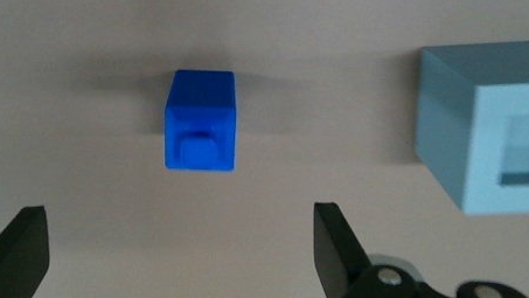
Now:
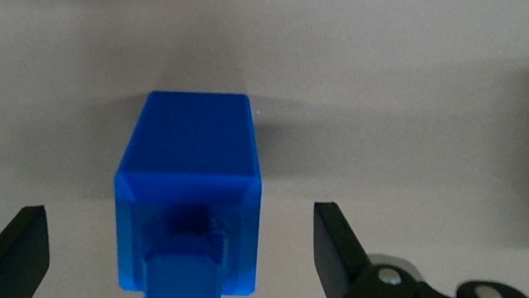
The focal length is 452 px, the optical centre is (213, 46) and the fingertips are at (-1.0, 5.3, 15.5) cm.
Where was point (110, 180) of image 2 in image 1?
[154, 121]
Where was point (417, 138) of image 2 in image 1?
[332, 97]
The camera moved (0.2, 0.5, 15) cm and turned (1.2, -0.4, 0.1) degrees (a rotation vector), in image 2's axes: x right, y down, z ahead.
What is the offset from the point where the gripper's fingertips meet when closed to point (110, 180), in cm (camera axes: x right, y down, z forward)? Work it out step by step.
Match in image 1: (154, 121)
Lens distortion: small
Corrected for the turn = (154, 121) rotated by (-1.2, 0.4, -0.1) degrees = (157, 131)
Disparity in y = 131 - 180 = -49 px
Pixels from centre = 131 - 46 = 85 px
Depth = (focal length × move down - pixels from centre × move ahead) / disparity = (452 × 0.5 - 85 × 15) / (-49) = (226 - 1275) / (-49) = -1049 / (-49) = 21.4 cm
Right of the camera = (x - centre x) × depth / focal length = (110 - 213) × 21.4 / 452 = -4.9 cm
Down from the camera = (y - centre y) × depth / focal length = (180 - 46) × 21.4 / 452 = 6.3 cm
From the fingertips = (right, down, depth) - fingertips = (-4.9, 6.3, 21.4) - (-1.0, 5.3, 15.5) = (-3.9, 1.0, 5.9) cm
Between the fingers? no
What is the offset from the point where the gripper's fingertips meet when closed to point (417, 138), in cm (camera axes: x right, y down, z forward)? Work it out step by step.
Match in image 1: (332, 97)
Lens distortion: small
Corrected for the turn = (332, 97) rotated by (-1.2, 0.4, -0.1) degrees = (336, 107)
Disparity in x = 336 - 417 = -81 px
Pixels from centre = 336 - 213 = 123 px
Depth = (focal length × move right - pixels from centre × move ahead) / disparity = (452 × 0.2 - 123 × 15) / (-81) = (90.4 - 1845) / (-81) = -1754.6 / (-81) = 21.7 cm
Right of the camera ≈ 9.9 cm
Down from the camera ≈ 4.4 cm
From the fingertips = (right, down, depth) - fingertips = (9.9, 4.4, 21.7) - (-1.0, 5.3, 15.5) = (10.9, -0.9, 6.2) cm
Between the fingers? no
